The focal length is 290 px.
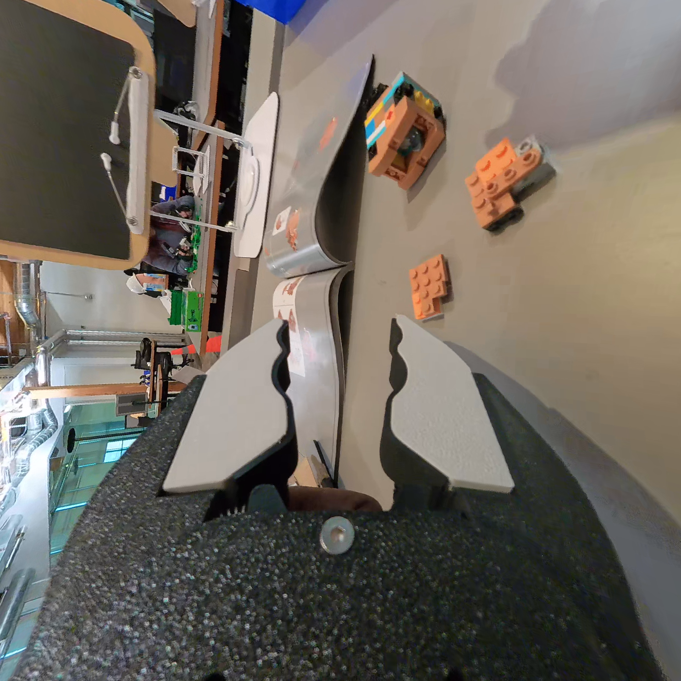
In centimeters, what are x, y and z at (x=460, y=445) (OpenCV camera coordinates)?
(2.9, 2.6, 6.9)

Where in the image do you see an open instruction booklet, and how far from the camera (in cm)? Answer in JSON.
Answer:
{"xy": [313, 228], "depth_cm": 21.8}

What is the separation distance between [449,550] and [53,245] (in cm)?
58.6

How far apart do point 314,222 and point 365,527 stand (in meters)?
0.207

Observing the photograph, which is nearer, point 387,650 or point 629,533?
point 387,650

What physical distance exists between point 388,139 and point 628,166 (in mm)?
108

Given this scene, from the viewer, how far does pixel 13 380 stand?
4.335 metres

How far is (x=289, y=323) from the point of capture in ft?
0.973

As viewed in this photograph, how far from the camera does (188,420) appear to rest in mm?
76

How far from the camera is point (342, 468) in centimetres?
24.2

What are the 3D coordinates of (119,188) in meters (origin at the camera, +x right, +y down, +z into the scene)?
(-0.323, -0.221, 0.417)

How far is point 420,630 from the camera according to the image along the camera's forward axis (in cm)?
4.0

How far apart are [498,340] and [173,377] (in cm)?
437.2

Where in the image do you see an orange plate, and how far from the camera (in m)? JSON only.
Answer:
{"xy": [429, 285], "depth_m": 0.167}

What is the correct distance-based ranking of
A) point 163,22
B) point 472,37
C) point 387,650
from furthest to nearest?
point 163,22 > point 472,37 > point 387,650

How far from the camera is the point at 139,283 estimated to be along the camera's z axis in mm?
3580

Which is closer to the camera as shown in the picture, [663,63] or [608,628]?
[608,628]

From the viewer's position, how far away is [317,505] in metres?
0.109

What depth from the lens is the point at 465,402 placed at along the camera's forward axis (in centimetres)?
8.2

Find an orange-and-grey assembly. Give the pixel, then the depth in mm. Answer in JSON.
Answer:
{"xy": [507, 184], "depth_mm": 127}
